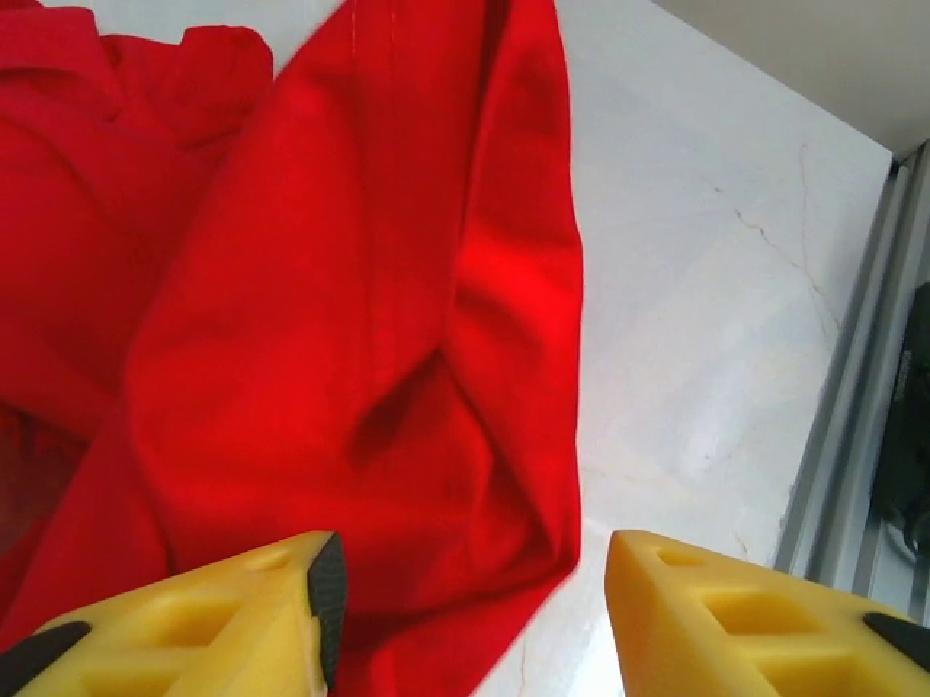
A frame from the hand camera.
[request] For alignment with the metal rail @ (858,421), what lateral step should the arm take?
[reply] 8.8 inches to the right
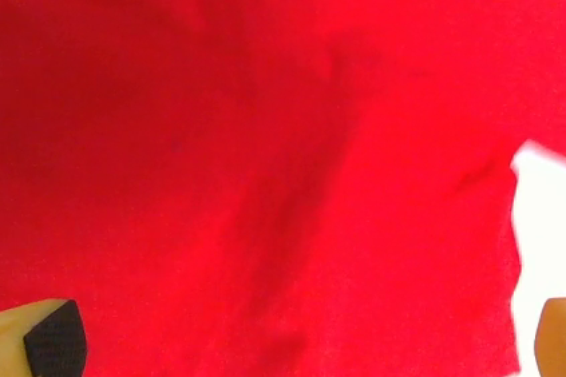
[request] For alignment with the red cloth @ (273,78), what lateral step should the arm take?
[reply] 0.4 inches to the left
